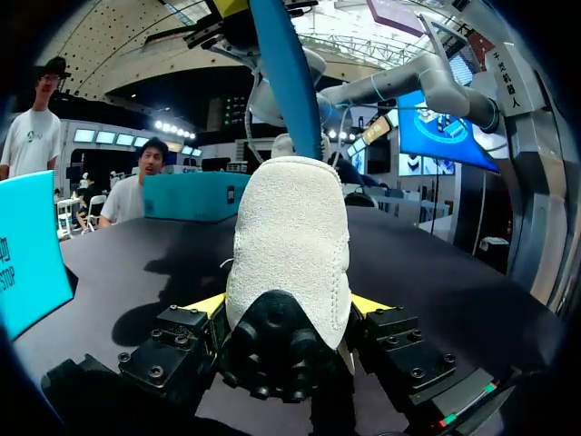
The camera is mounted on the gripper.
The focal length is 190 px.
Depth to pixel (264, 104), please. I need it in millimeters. 314
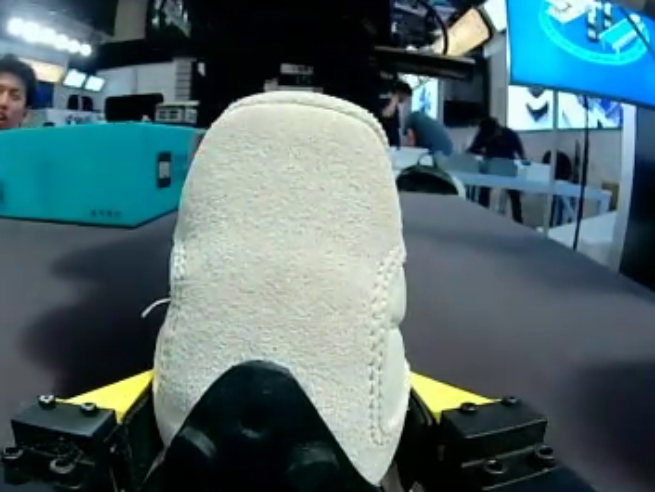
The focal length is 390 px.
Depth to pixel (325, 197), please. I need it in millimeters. 70
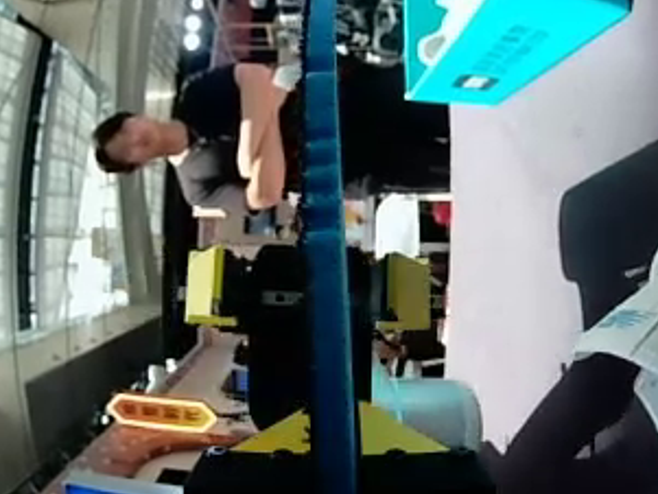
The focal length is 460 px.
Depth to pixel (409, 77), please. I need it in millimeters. 661
